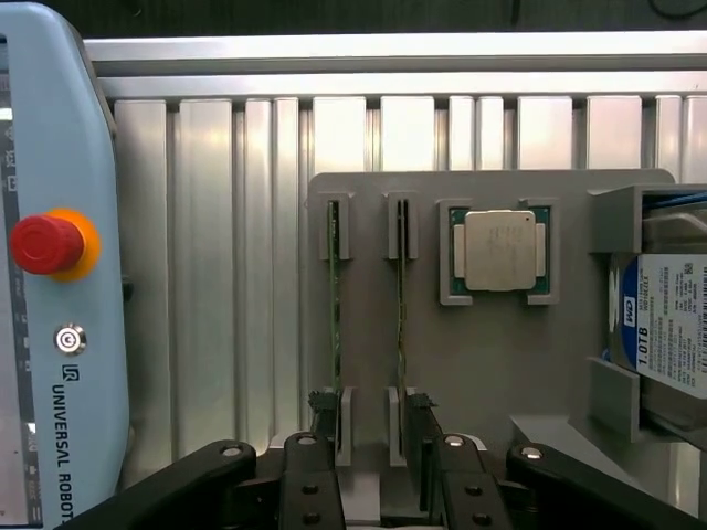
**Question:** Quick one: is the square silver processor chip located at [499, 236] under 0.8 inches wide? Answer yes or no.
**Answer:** No

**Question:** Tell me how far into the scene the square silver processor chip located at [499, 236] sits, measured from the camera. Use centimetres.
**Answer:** 23.4

